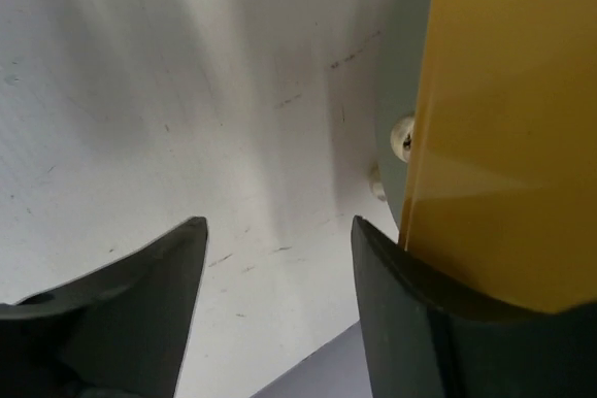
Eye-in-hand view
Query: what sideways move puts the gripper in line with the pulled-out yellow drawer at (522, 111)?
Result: Something like 0.048 m to the right.
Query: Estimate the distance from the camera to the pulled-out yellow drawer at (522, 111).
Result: It's about 0.074 m away.
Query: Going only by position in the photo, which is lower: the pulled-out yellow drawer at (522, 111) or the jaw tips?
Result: The jaw tips are lower in the photo.
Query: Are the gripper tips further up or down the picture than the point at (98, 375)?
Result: In the picture, the gripper tips appear further up.
